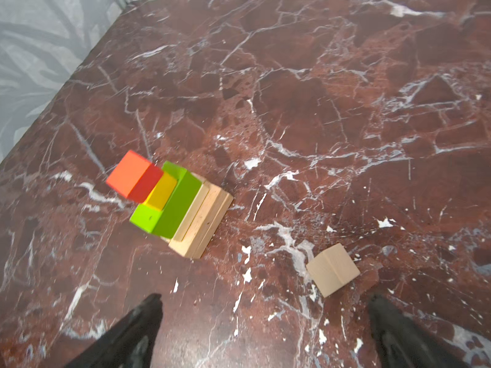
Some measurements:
Question: Does the width of the small plain wood cube located at (333, 269) fall short of 0.08 m?
Answer: yes

Question: Toward which side of the frame must the lime-green bar be moved to get to the small plain wood cube located at (333, 269)? Say left or right.
Answer: right

Question: Looking at this image, is the red cube located at (131, 178) placed to the right or the left of the small plain wood cube located at (333, 269)?
Answer: left

Question: Ignoring left and right, is the small plain wood cube located at (333, 269) up or down from the red cube located at (131, 178) in the picture?
Answer: down

Question: If the robot picked up the small plain wood cube located at (333, 269) and carried it over to the lime-green bar, would it move up or down in the image?
Answer: up

